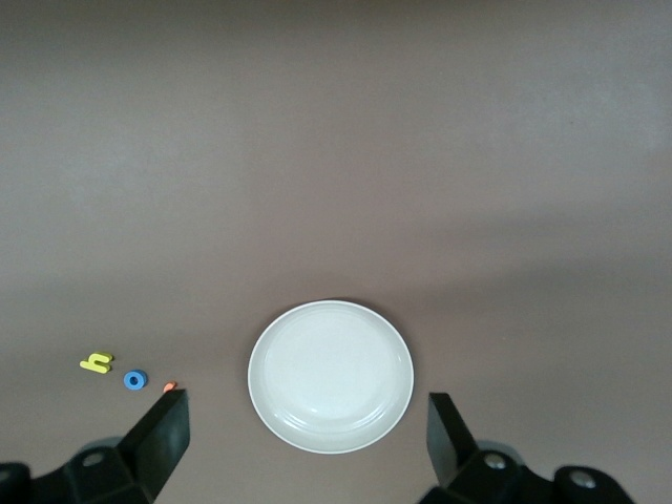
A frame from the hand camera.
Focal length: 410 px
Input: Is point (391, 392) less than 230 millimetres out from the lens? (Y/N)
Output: N
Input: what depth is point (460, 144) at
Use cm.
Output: 46.3 centimetres
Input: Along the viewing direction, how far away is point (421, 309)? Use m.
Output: 0.496 metres
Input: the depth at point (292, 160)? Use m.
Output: 0.465 metres
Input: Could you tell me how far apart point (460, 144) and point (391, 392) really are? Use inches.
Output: 12.2 inches
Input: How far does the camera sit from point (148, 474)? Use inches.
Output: 4.6 inches
